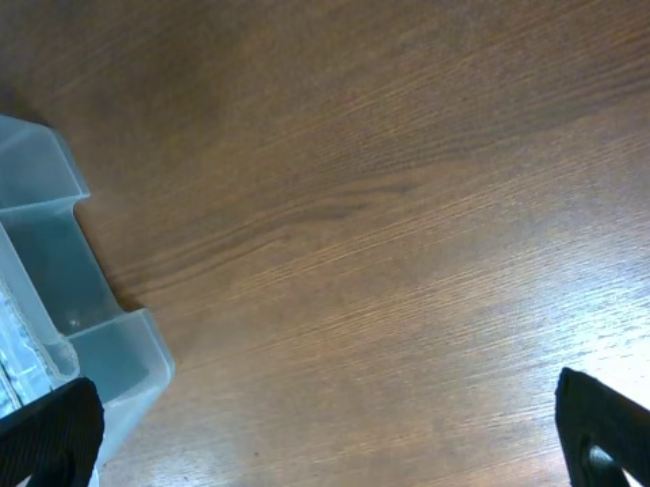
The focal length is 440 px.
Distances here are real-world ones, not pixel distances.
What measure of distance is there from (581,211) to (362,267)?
0.499 feet

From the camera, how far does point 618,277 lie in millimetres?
300

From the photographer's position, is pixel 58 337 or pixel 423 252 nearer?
pixel 58 337

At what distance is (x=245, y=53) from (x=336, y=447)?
0.31 meters

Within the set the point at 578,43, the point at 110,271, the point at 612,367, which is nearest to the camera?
the point at 578,43

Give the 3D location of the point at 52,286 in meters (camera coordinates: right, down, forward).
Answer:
(-0.196, 0.031, 0.307)

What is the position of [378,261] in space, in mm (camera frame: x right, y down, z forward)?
(39, 13, 325)

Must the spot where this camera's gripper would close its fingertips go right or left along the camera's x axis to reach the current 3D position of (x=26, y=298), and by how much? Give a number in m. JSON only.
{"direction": "left", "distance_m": 0.174}

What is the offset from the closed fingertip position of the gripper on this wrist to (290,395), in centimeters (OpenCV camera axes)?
(-2.5, 8.9, 26.1)

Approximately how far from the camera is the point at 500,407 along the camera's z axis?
0.33 meters

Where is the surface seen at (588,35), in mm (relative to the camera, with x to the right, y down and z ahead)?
(166, -131, 280)

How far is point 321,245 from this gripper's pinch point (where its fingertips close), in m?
0.24

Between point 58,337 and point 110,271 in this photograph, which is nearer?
point 58,337

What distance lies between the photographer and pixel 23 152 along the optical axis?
0.35 m

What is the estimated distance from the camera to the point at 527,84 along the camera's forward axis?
29.0cm

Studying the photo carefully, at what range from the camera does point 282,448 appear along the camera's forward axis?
1.197 ft

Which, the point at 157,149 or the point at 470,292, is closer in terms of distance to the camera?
the point at 470,292

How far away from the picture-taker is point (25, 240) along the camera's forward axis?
29.4cm

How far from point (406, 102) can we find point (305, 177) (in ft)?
0.29

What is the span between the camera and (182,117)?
33.3 centimetres

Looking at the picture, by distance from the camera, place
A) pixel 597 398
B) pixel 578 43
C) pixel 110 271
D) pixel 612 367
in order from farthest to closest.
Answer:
pixel 110 271 > pixel 612 367 > pixel 578 43 > pixel 597 398

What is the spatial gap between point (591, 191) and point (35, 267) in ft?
1.24

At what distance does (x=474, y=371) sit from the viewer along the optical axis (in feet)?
1.07

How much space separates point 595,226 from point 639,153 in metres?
0.05

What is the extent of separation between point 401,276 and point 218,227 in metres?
0.14

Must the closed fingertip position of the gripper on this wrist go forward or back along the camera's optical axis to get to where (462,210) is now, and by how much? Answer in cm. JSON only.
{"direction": "forward", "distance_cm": 21.5}

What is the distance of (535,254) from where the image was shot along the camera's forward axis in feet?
1.01
